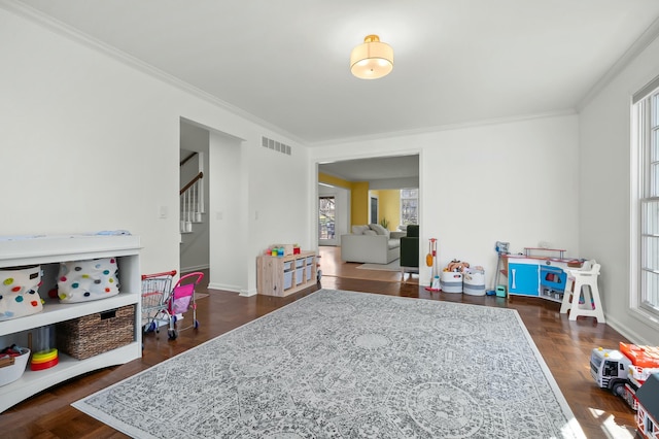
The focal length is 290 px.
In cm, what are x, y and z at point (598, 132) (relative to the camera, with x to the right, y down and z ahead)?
(314, -101, 343)

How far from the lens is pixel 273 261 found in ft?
14.2

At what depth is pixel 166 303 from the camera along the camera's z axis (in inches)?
108

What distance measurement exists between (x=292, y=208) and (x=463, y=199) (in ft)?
9.63

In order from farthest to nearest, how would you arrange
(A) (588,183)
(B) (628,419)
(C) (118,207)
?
(A) (588,183)
(C) (118,207)
(B) (628,419)

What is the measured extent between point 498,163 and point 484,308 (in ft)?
7.48

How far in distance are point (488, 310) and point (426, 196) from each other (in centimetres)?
210

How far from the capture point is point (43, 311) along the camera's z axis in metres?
1.89

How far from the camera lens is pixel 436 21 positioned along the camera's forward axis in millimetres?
2252

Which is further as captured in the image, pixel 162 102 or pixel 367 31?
pixel 162 102

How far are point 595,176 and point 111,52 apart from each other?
5.30 m

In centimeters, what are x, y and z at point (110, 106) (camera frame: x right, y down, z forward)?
(-200, -103, 268)

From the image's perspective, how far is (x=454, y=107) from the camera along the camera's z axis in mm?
4023

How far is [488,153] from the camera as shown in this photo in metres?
4.60

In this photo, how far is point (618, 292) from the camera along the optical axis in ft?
9.80

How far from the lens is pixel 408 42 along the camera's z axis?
2.53 metres

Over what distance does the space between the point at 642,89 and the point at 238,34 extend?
3.52 metres

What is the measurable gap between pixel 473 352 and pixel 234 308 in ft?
8.72

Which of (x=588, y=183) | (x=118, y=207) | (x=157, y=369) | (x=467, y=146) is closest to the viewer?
(x=157, y=369)

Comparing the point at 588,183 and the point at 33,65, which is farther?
the point at 588,183

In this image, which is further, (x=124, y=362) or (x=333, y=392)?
(x=124, y=362)

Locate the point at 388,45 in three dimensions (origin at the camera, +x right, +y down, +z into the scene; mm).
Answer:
(472, -1383, 2344)

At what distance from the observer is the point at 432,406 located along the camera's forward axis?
167 cm
